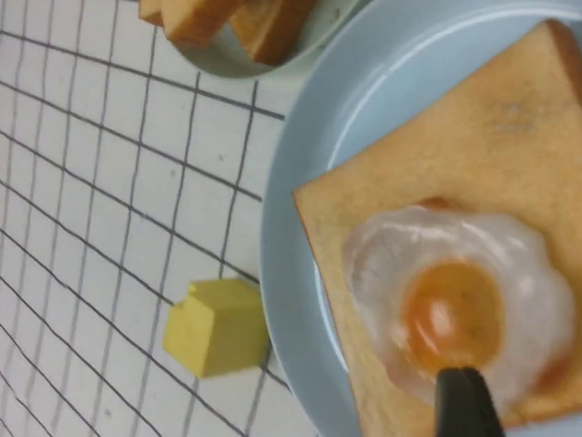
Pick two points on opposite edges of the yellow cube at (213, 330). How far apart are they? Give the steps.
Actual span ≈ 4.3 cm
Opposite edges: (205, 282), (221, 373)
Apparent span = √((221 − 205)² + (373 − 282)²) = 92 px
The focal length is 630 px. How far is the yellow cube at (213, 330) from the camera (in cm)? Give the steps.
Distance = focal length × actual span ÷ apparent span = 630 × 4.3 ÷ 92 = 29.4 cm
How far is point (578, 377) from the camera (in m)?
0.182
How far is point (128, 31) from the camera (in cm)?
38.0
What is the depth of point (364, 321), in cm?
23.4
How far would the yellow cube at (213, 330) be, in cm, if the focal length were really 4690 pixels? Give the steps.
Distance = focal length × actual span ÷ apparent span = 4690 × 4.3 ÷ 92 = 219.2 cm
